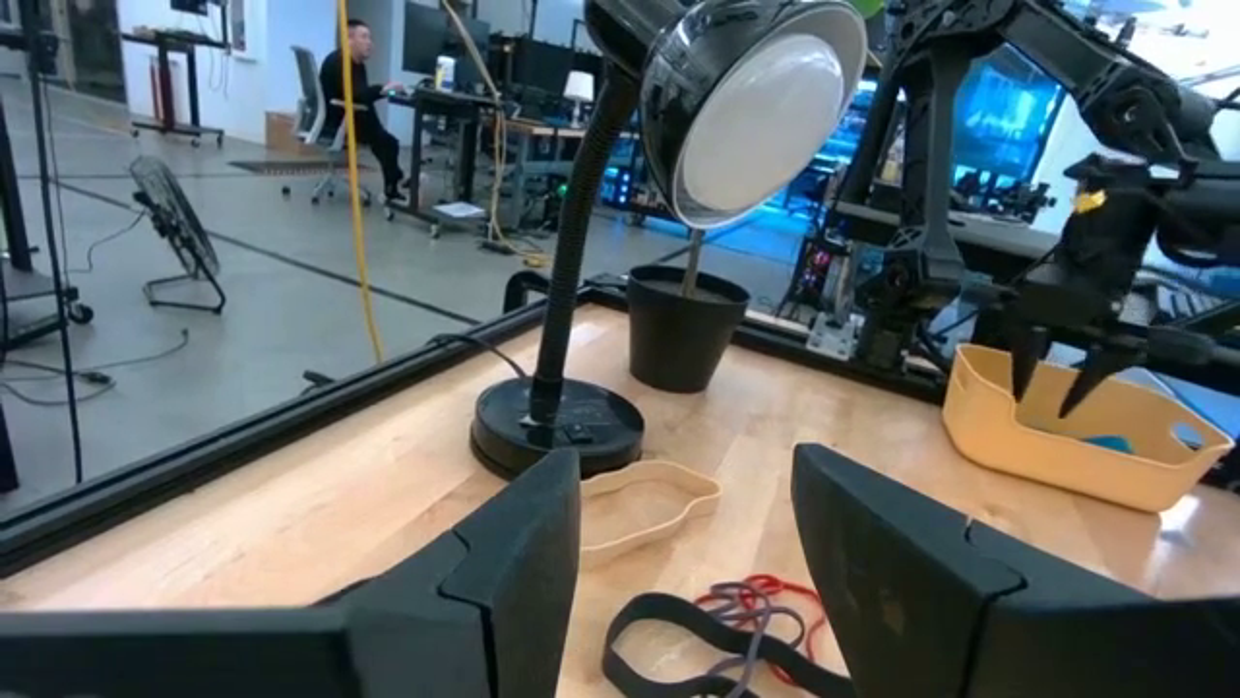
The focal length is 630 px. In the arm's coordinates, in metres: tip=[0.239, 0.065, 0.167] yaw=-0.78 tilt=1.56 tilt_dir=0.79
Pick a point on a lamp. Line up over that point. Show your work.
Lamp: pixel (744, 97)
Spot straight below the gripper: below the picture
Offset right in the picture ≈ 0.030 m
Offset up in the picture ≈ 0.216 m
Picture right, in the arm's axes = (cos(yaw), sin(yaw)) = (cos(-0.78), sin(-0.78)) = (0.711, -0.703)
Picture up, in the arm's axes = (-sin(yaw), cos(yaw)) = (0.703, 0.711)
Move = offset right · picture right + offset up · picture up = 0.030 · (0.711, -0.703) + 0.216 · (0.703, 0.711) = (0.173, 0.132) m
New position = tip + move = (0.239, 0.065) + (0.173, 0.132) = (0.412, 0.197) m
Length of the move = √(0.173² + 0.132²) = 0.218 m
Lined up to begin with (within 0.02 m)? 0.218 ≥ 0.02, so no
